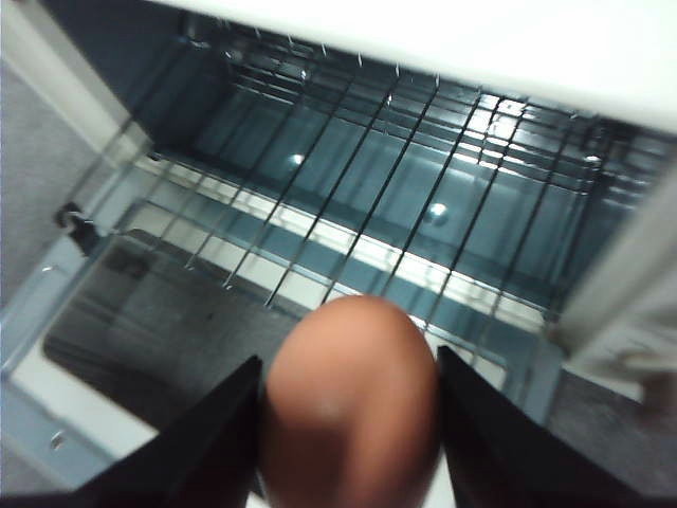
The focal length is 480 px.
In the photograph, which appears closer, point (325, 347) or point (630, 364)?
point (325, 347)

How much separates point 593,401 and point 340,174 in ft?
0.648

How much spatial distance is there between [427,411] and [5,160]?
435 mm

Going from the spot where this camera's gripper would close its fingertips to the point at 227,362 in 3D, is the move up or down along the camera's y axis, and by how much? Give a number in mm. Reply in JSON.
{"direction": "down", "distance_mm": 37}

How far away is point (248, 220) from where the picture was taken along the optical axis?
12.64 inches

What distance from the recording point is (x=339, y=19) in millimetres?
110

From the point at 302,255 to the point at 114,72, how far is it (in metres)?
0.148

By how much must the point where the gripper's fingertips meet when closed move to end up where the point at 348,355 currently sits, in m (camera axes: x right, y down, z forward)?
(-0.001, -0.008, -0.025)

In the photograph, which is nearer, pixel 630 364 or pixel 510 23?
pixel 510 23

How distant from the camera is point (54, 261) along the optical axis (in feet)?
0.997

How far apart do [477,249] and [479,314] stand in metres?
0.041

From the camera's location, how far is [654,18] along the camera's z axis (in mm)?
95

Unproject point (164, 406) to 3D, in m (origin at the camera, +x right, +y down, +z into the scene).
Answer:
(-0.108, 0.092, 0.284)

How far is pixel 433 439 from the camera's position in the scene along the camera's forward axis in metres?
0.099

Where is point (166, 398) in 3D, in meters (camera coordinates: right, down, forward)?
(-0.108, 0.087, 0.286)

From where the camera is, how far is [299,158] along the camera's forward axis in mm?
326

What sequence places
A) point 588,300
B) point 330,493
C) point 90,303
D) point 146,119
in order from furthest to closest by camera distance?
point 90,303
point 146,119
point 588,300
point 330,493

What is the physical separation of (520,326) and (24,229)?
0.355 metres

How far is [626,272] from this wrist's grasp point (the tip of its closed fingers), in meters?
0.086

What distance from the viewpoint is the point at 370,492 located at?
90 millimetres

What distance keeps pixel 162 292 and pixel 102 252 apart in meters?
0.058

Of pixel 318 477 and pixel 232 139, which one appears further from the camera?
pixel 232 139

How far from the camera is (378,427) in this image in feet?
0.306

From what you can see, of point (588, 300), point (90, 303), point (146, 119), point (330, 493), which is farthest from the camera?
point (90, 303)

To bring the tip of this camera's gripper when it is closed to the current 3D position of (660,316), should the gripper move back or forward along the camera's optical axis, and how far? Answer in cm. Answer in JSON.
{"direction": "forward", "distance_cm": 2.5}

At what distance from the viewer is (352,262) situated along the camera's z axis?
28.9cm

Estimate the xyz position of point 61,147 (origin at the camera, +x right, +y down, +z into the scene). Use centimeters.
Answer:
(-23.3, -8.6, 39.2)
